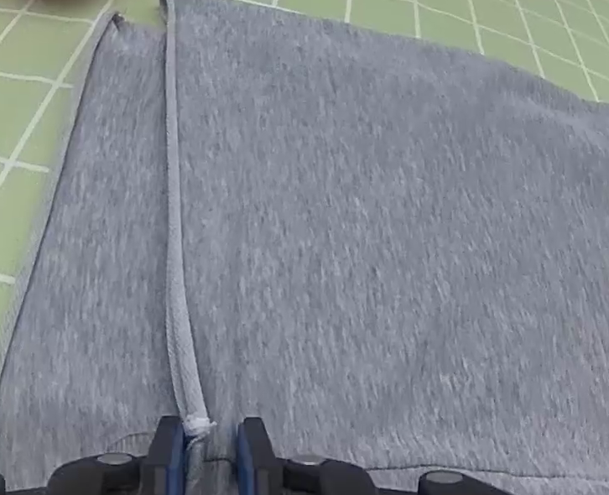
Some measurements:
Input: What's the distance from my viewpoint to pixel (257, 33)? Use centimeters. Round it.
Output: 28
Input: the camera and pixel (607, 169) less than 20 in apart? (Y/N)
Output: Y
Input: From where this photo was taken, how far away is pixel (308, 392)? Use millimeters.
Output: 177
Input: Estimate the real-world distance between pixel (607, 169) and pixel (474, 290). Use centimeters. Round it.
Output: 12
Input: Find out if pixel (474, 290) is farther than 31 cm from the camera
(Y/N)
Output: N
